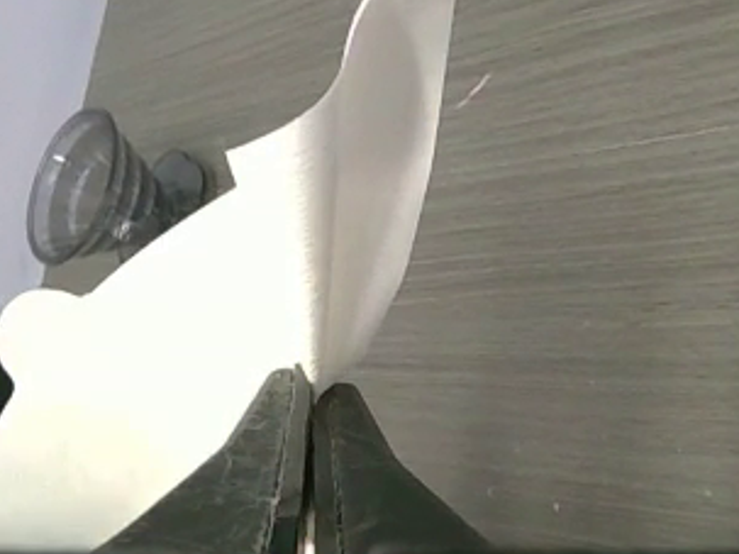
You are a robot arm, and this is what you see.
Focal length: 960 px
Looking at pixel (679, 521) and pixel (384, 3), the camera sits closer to pixel (384, 3).
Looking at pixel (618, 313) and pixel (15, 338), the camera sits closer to pixel (15, 338).
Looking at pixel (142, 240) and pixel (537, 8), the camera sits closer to pixel (537, 8).
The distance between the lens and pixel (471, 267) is 18.2in.
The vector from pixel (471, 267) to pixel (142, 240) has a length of 8.9in.
